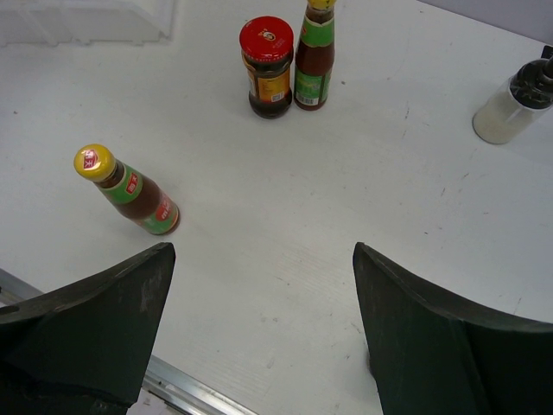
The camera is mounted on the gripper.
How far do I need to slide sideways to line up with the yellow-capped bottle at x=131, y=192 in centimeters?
left 14.5 cm
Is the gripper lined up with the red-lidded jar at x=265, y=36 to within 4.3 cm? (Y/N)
N
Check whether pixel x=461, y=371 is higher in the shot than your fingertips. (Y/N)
N
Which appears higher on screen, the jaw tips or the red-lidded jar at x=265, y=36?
the red-lidded jar at x=265, y=36
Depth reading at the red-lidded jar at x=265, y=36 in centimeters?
40.4 cm
